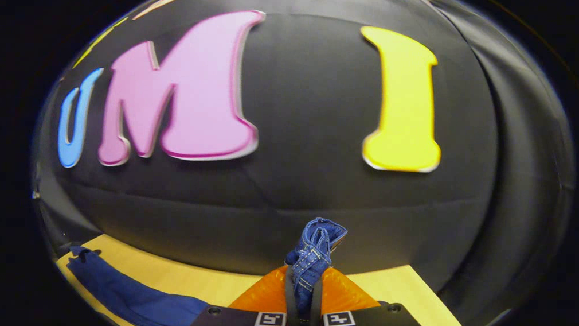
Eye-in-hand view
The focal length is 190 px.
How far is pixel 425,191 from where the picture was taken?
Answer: 277 millimeters
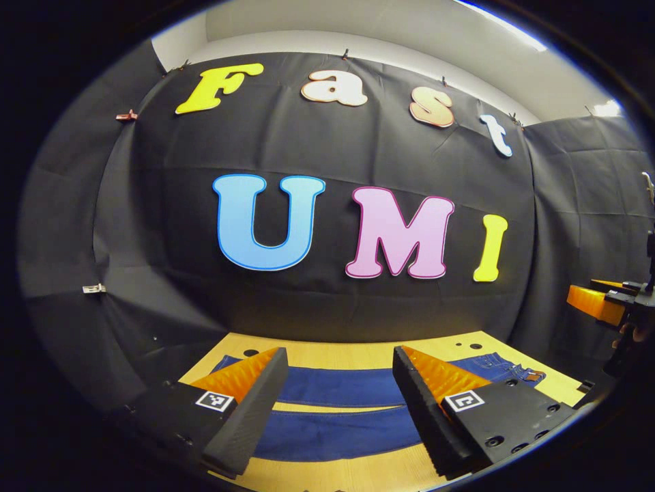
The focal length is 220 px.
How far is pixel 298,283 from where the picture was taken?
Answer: 704 millimeters
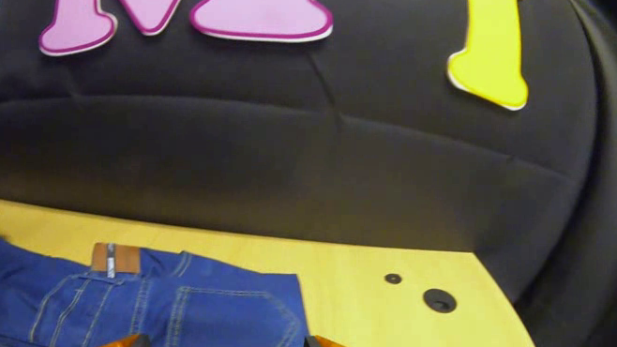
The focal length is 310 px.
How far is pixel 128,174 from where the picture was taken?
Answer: 379 millimeters
